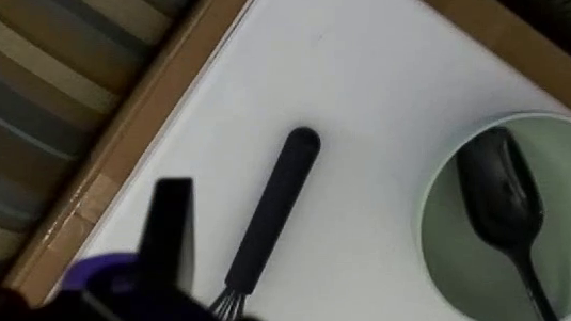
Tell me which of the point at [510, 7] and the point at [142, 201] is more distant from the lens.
The point at [510, 7]
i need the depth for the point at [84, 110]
About 0.593 m
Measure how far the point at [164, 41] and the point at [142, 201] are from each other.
About 0.135 m
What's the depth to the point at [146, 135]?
About 0.569 m
